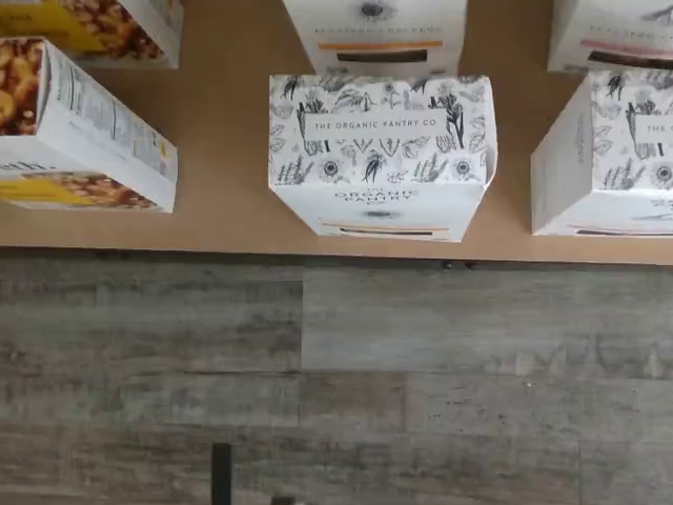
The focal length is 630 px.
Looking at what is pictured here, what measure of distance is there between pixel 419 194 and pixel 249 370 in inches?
11.87

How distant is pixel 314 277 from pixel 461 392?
0.170 m

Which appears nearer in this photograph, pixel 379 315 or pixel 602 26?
pixel 602 26

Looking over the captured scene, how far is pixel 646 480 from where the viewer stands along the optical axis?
54.0cm

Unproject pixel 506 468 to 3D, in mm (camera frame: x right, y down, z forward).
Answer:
(140, 178, 555)

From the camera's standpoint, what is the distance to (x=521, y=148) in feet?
1.699

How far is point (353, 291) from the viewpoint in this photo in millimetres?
592

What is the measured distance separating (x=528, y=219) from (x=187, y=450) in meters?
0.368

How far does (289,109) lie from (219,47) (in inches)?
9.72

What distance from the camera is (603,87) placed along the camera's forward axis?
1.095ft

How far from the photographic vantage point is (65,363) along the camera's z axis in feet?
2.013

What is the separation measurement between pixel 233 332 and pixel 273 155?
288mm

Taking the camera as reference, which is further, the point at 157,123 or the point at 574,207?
the point at 157,123

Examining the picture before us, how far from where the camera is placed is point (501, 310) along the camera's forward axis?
1.882 ft

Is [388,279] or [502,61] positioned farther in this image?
[388,279]

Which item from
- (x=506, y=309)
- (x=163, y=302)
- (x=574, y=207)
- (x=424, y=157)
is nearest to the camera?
(x=424, y=157)

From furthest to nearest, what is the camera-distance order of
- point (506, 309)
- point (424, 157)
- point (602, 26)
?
point (506, 309)
point (602, 26)
point (424, 157)

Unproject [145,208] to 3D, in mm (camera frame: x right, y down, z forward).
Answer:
(-166, -46, 527)

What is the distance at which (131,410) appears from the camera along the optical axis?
1.968ft

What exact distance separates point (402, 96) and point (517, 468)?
36.3 cm

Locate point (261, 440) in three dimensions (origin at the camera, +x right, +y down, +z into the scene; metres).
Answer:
(-0.077, 0.161, 0.583)

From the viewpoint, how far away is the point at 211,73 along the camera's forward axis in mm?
555

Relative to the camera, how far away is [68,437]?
1.982 feet
